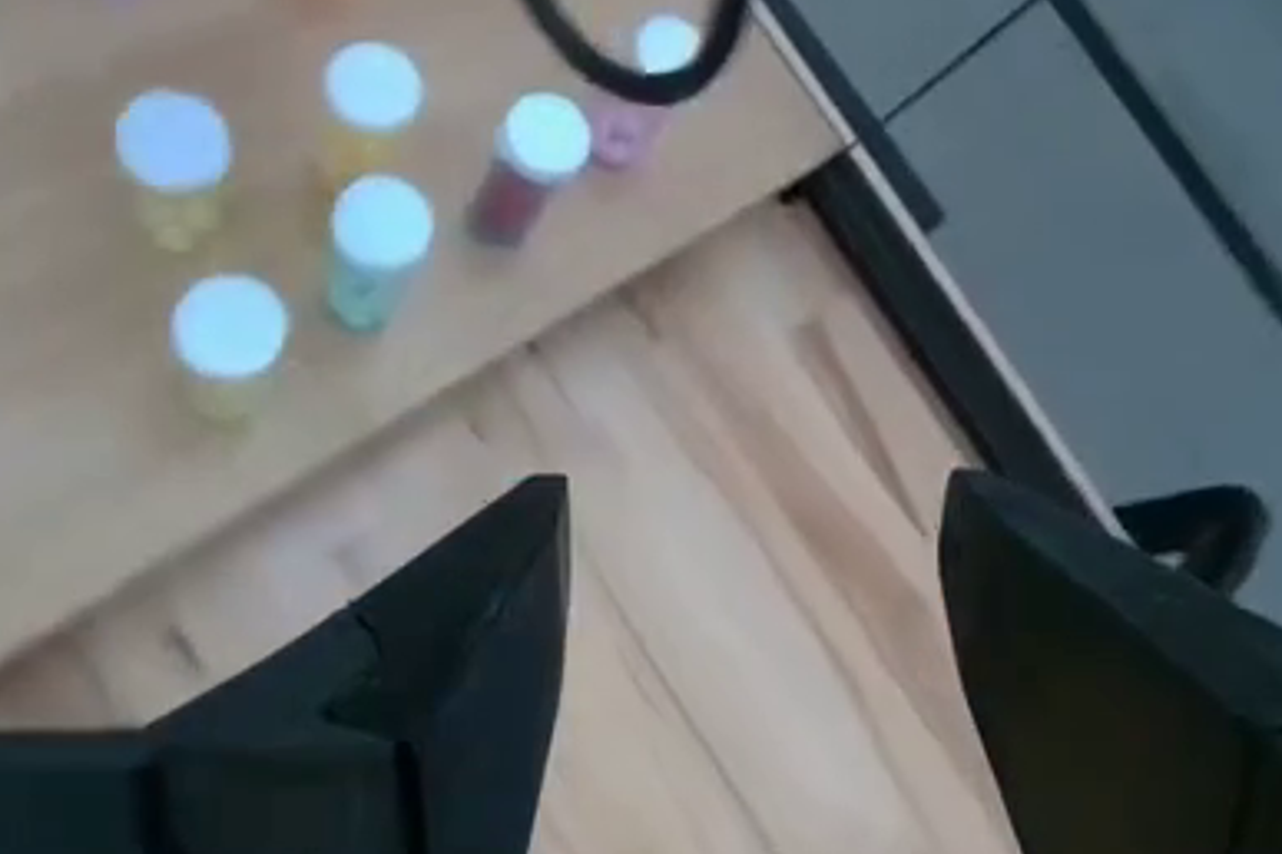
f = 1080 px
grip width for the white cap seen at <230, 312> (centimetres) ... 2.7
